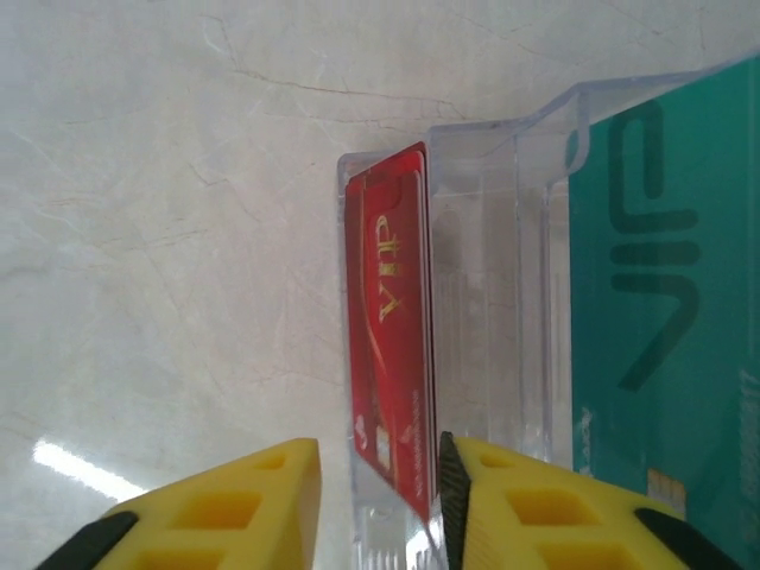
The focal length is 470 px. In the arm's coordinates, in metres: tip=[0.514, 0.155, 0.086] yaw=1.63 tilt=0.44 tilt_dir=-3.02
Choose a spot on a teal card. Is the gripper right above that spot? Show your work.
Teal card: at (665, 321)
Going straight down, the gripper lands at: (384, 414)
Error right in the image: about 0.053 m
Error up in the image: about 0.028 m
Image right, in the arm's axes = (cos(yaw), sin(yaw)) = (cos(1.63), sin(1.63)) = (-0.059, 0.998)
Image up, in the arm's axes = (-sin(yaw), cos(yaw)) = (-0.998, -0.059)
Move = error right * image right + error up * image up = 0.053 * (-0.059, 0.998) + 0.028 * (-0.998, -0.059) = (-0.031, 0.051) m
Goal = tip + move = (0.514, 0.155) + (-0.031, 0.051) = (0.483, 0.206) m
Distance to move = sqrt((-0.031)^2 + 0.051^2) = 0.060 m
Lined up (within 0.02 m)? 0.060 >= 0.02, so no
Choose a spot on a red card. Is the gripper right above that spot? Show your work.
Red card: at (390, 333)
Going straight down, the gripper lands at: (384, 414)
Error right in the image: about 0.001 m
Error up in the image: about 0.022 m
Image right, in the arm's axes = (cos(yaw), sin(yaw)) = (cos(1.63), sin(1.63)) = (-0.059, 0.998)
Image up, in the arm's axes = (-sin(yaw), cos(yaw)) = (-0.998, -0.059)
Move = error right * image right + error up * image up = 0.001 * (-0.059, 0.998) + 0.022 * (-0.998, -0.059) = (-0.022, 0.000) m
Goal = tip + move = (0.514, 0.155) + (-0.022, 0.000) = (0.492, 0.155) m
Distance to move = sqrt((-0.022)^2 + 0.000^2) = 0.022 m
Lined up (within 0.02 m)? 0.022 >= 0.02, so no
